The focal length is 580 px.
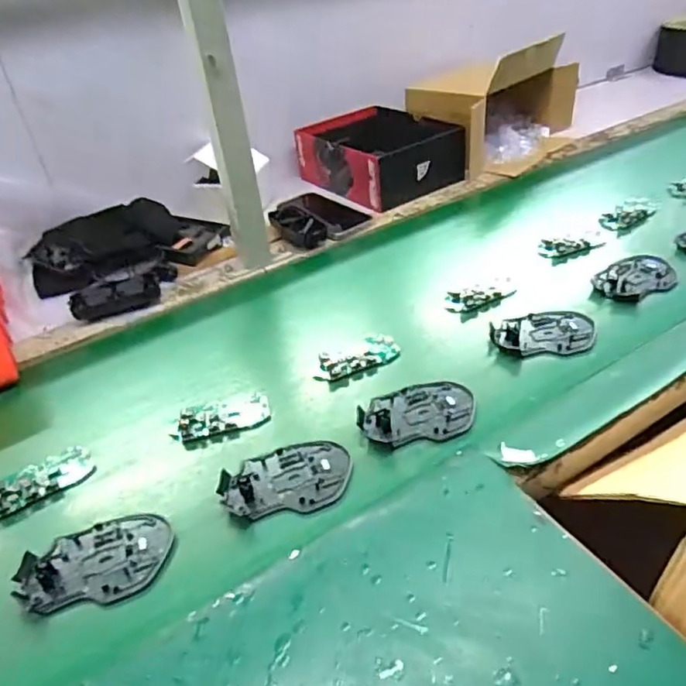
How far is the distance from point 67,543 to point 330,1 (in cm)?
103.0

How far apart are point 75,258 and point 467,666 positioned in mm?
766

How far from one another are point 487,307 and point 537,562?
34.1cm

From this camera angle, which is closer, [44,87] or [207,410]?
[207,410]

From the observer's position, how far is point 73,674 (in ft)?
1.309

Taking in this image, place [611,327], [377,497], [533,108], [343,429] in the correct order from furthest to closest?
[533,108]
[611,327]
[343,429]
[377,497]

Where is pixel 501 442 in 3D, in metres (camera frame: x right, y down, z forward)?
(0.142, 0.089, 0.525)

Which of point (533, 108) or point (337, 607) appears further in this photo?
point (533, 108)

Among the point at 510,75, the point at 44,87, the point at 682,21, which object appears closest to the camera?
the point at 44,87

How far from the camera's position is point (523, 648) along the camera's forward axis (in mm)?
390

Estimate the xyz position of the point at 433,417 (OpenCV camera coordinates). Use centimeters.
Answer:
(8.7, 7.2, 56.1)

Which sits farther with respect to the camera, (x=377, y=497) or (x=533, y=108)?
(x=533, y=108)

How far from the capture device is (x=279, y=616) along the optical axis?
41.7 centimetres

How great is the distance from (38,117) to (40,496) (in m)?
0.581

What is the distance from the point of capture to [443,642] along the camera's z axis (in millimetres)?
397

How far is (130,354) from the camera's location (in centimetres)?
68.9

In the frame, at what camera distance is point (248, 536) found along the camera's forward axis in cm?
48.1

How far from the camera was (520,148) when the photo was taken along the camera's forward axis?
105.5cm

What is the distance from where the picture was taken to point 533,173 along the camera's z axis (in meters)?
1.014

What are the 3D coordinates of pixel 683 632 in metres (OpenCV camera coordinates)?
(0.235, 0.199, 0.402)

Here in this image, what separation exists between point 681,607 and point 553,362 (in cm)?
26.5

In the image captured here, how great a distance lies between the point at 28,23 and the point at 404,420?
0.735 metres

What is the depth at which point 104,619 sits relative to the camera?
0.429 m
